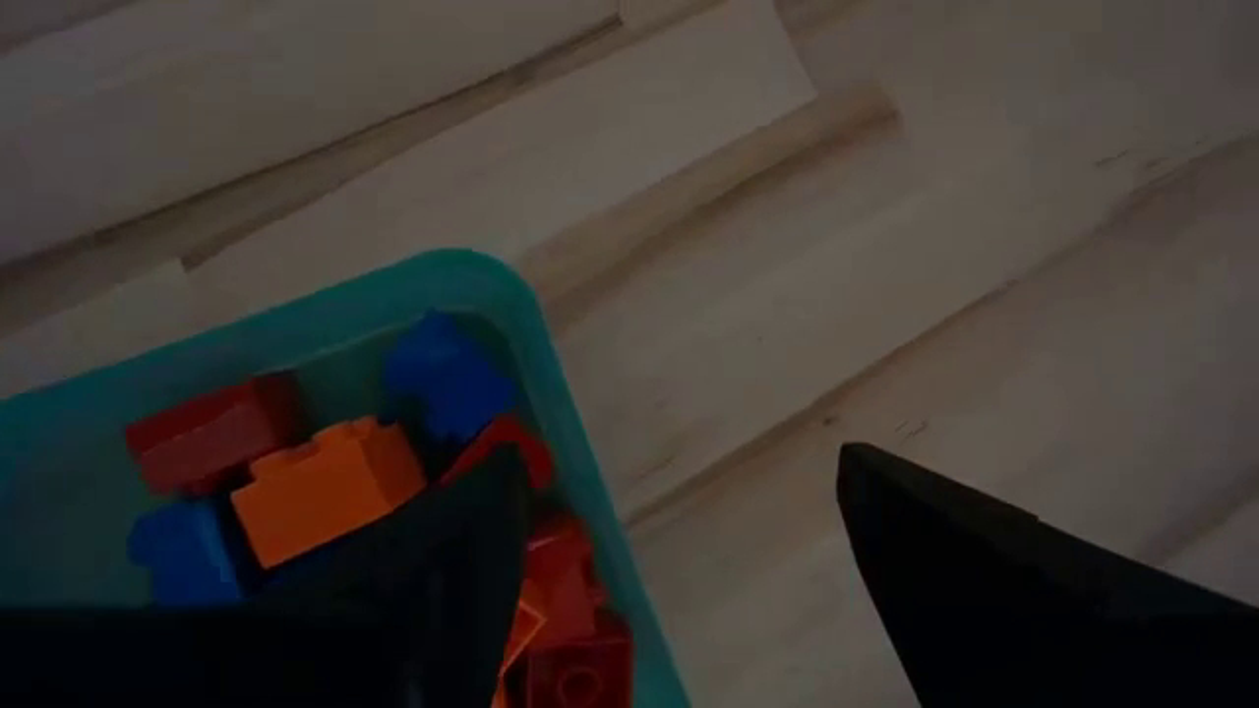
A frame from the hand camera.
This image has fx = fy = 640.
<question>What width must the gripper clear to close on the red block at x=207, y=435?
a) 3.5 centimeters
b) 2.0 centimeters</question>
<answer>b</answer>
<question>Between the teal bin and the small orange block at x=339, y=480, which is further from where the shot was taken?
a) the small orange block
b) the teal bin</question>
<answer>b</answer>
<question>How far is the red block at x=207, y=435 from me, looking through this camera?
a) 8.0 centimeters
b) 15.8 centimeters</question>
<answer>b</answer>
